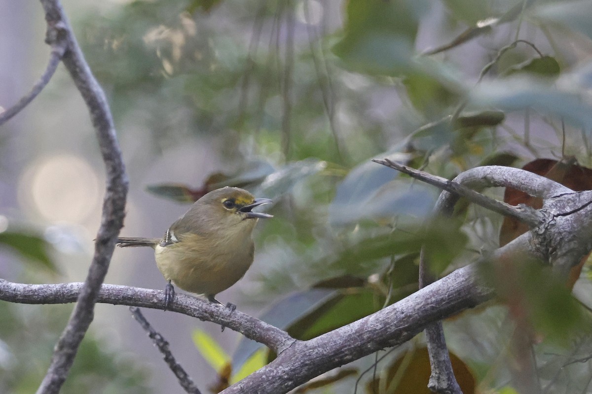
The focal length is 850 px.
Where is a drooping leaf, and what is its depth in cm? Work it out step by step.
Position in the image: (283, 317)
Opposite edges: (232, 358), (326, 288)
Span in pixels = √((326 - 232)² + (358 - 288)²) = 117 px
Physical span ≈ 5.7 cm
Depth = focal length · physical span / span in pixels = 850 · 5.7 / 117 = 41.4 cm
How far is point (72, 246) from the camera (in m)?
0.46
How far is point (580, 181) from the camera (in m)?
0.37
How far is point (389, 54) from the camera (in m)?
0.25
